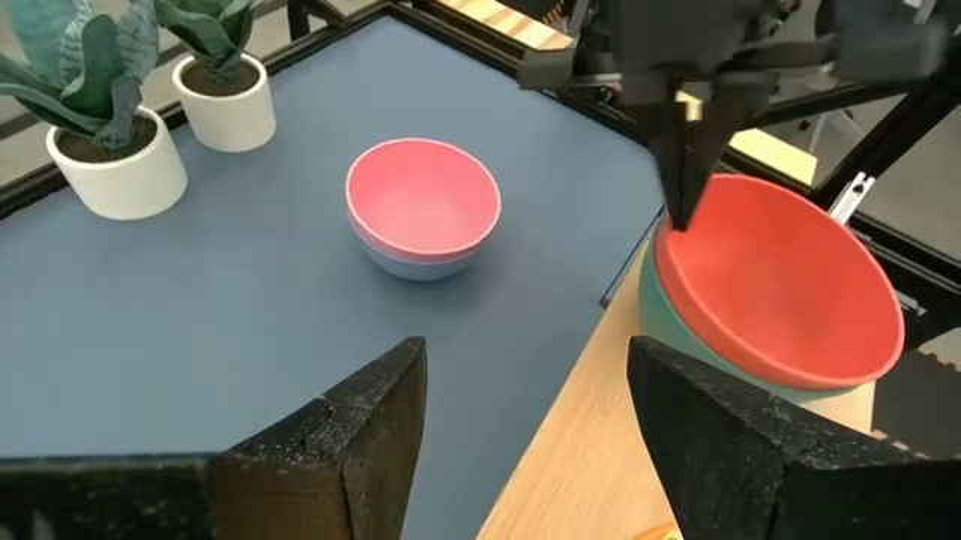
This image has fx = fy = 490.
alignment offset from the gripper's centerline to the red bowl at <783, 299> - right: 20 cm, down: 7 cm
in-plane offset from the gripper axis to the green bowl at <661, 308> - right: 10 cm, down: 7 cm
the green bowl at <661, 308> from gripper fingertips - 22 cm
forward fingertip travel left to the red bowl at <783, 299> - 21 cm
